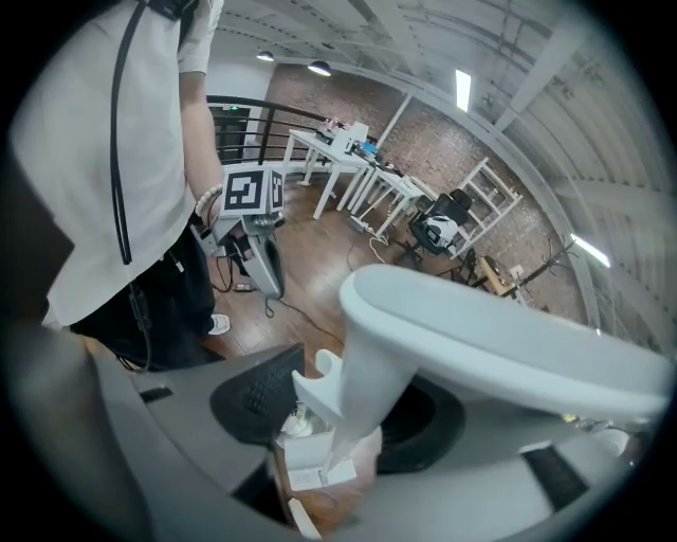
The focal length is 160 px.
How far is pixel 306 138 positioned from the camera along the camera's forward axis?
145.1cm

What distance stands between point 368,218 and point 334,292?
60.35 inches

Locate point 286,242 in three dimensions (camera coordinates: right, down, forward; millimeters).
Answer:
(-481, -229, 1456)

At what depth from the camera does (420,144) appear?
9.494 feet

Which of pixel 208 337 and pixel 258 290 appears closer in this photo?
pixel 208 337

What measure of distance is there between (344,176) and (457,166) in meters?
2.58

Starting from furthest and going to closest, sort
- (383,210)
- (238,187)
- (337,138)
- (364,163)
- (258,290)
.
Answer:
(383,210) → (364,163) → (337,138) → (258,290) → (238,187)

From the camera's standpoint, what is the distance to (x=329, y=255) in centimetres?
160.1

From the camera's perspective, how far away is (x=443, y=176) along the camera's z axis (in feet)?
9.66

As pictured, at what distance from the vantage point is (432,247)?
172.1 centimetres

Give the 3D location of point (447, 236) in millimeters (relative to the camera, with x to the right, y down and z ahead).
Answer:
(1284, -354, 1604)

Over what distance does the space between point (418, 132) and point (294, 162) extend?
9.684ft

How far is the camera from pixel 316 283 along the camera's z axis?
1.35 metres

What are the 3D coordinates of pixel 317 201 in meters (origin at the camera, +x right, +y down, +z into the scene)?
(-0.266, -0.912, 2.108)

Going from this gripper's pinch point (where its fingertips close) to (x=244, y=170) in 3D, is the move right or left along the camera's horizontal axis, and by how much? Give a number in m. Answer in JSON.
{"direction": "left", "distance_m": 0.115}

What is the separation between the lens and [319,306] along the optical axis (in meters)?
1.23

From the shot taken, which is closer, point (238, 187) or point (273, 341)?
point (238, 187)

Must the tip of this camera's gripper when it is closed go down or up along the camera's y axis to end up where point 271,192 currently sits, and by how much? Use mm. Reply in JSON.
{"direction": "up", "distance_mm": 157}

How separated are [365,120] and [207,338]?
16.775ft

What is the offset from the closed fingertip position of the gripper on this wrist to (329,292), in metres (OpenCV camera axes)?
(-0.057, 0.166, 1.238)

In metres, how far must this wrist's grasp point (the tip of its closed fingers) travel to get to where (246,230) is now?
0.18

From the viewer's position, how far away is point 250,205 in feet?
0.60

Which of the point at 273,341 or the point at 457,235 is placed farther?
the point at 457,235

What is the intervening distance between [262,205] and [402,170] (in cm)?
434.1

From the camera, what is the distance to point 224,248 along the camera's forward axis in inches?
8.82

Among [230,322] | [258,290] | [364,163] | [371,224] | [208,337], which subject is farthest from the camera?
[371,224]

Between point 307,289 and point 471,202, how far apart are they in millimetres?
2398
